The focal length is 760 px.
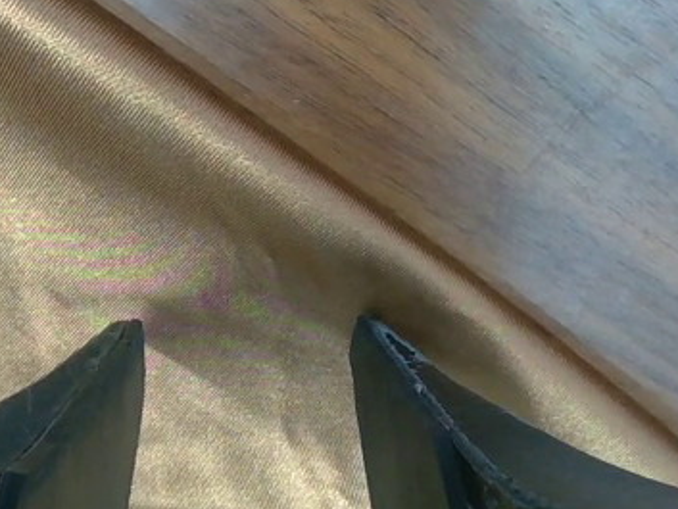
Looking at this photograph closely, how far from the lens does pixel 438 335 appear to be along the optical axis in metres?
0.15

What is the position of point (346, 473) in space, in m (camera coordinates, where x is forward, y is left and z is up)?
(0.174, -0.001, -0.050)

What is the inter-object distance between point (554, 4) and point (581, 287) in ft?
0.18

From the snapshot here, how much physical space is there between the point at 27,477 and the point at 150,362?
0.09 meters

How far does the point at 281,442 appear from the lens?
0.17m

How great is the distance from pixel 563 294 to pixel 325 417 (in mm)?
56

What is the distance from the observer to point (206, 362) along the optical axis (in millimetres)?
160

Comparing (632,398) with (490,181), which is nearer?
(490,181)

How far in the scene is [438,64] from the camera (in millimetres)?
128

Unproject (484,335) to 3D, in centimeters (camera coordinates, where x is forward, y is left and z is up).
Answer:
(15.2, -2.8, -1.6)

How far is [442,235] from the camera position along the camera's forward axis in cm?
14.4

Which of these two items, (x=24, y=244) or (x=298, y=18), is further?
(x=24, y=244)

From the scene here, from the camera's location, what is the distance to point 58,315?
0.15 meters

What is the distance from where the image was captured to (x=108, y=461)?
0.11 meters

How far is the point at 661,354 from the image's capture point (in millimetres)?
157

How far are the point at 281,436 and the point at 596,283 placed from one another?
7.4 cm

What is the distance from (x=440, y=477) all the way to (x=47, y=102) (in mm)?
95

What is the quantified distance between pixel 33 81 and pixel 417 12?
0.07 metres

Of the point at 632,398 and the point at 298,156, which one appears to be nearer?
the point at 298,156

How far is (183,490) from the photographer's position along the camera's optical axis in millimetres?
179

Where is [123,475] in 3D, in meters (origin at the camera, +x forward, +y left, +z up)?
(0.122, 0.036, -0.037)
